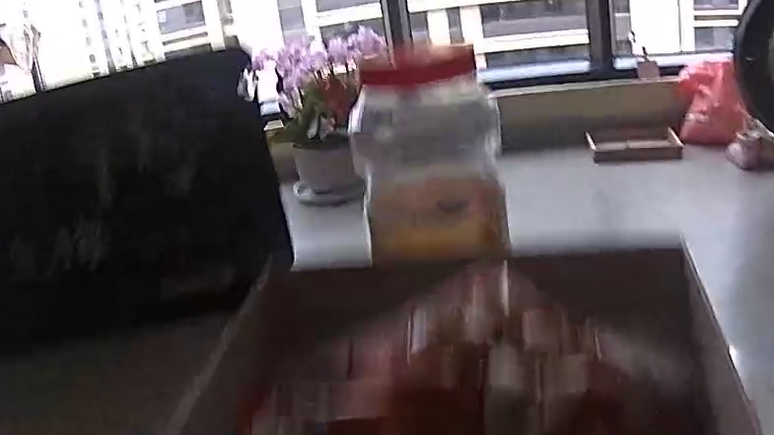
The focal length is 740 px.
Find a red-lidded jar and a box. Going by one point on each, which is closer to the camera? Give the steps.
Red-lidded jar: pixel (427, 125), depth ≈ 37.0 cm
Box: pixel (652, 304), depth ≈ 33.4 cm
Comparison: 33.4 < 37.0
Answer: box
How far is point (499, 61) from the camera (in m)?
2.488
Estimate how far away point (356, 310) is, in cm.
34.5
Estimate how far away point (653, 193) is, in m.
2.003
